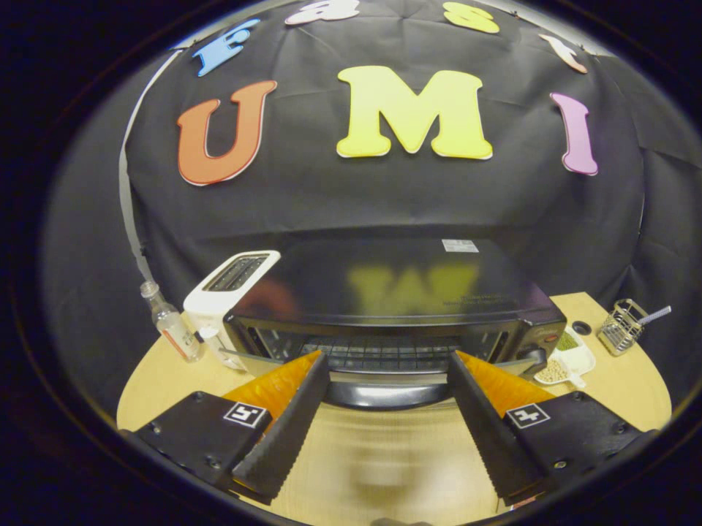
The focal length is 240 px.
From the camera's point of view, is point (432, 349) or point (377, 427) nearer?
point (377, 427)

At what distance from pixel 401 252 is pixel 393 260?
2.9cm

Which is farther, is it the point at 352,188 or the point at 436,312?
the point at 352,188

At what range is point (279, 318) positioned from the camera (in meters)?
0.193

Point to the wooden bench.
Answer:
[619, 410]

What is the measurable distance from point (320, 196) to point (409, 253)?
28.4 centimetres

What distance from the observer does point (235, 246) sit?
0.539 metres

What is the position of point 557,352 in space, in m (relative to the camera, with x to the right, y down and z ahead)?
(0.349, 0.183, 0.258)

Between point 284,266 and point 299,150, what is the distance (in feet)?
1.083

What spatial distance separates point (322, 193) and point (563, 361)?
1.998 ft

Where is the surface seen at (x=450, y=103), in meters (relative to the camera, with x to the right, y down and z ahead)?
(0.203, -0.427, 0.379)

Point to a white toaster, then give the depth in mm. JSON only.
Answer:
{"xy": [227, 292], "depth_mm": 309}

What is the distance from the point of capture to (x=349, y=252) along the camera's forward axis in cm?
32.1

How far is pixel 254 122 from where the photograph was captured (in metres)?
0.426

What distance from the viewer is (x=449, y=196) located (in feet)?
1.522

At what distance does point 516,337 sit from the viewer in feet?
0.520

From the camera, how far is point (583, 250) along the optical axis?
0.446 metres

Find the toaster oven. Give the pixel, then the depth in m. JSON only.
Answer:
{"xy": [393, 307], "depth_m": 0.194}

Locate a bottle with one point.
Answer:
[170, 325]

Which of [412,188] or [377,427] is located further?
[412,188]

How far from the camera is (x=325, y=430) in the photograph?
0.772 feet
